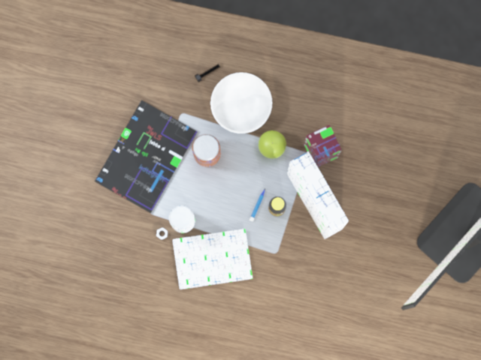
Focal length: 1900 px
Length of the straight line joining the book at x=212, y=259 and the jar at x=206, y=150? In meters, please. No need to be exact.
0.3 m
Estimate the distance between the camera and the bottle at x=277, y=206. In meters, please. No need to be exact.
4.7 m
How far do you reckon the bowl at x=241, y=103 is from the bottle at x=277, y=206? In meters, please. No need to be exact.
0.3 m
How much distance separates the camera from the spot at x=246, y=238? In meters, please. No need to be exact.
4.8 m
